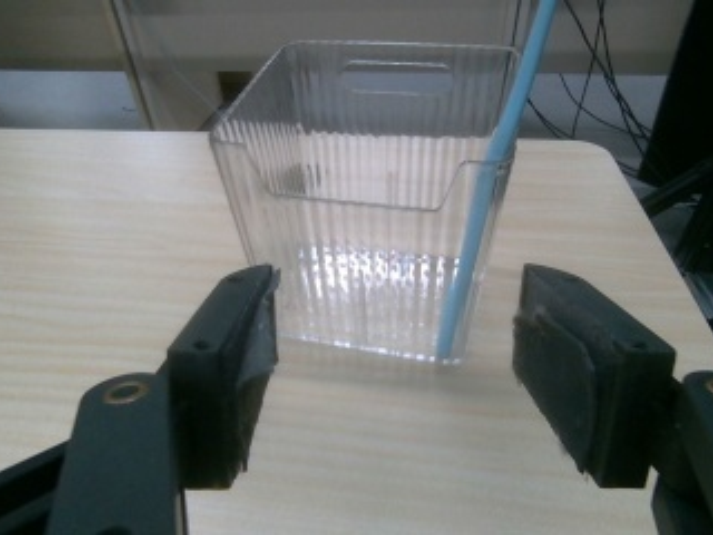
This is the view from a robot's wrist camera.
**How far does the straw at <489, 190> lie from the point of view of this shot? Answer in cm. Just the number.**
16.2

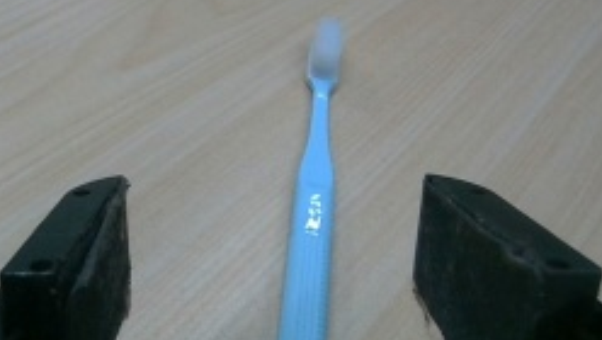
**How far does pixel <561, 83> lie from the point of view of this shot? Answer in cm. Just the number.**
24.3

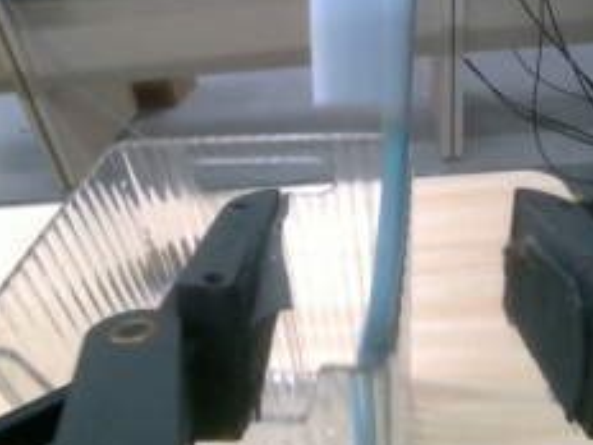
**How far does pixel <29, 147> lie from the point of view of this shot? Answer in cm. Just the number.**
202.1

